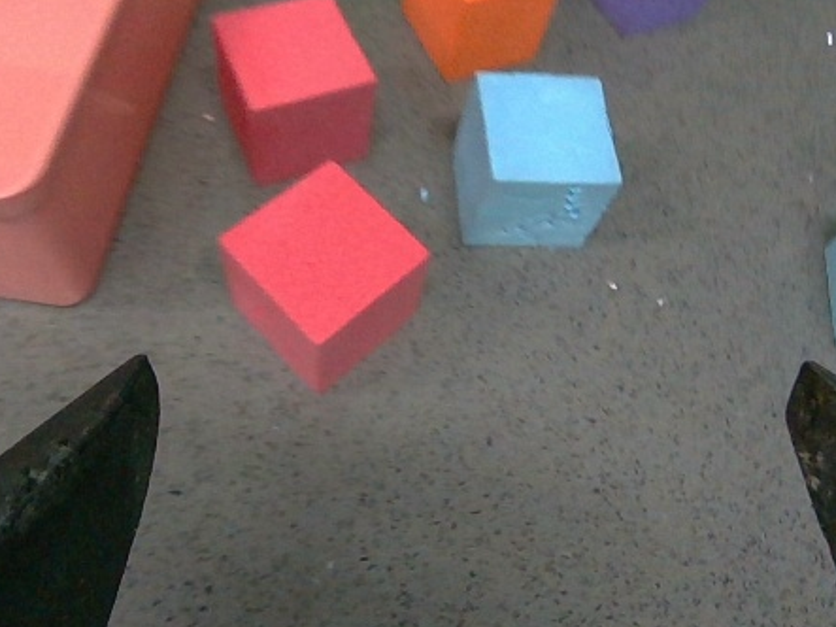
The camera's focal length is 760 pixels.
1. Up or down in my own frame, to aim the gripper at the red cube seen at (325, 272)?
Down.
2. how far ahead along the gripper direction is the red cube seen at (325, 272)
16.2 cm.
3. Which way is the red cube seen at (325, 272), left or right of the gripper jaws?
Left.
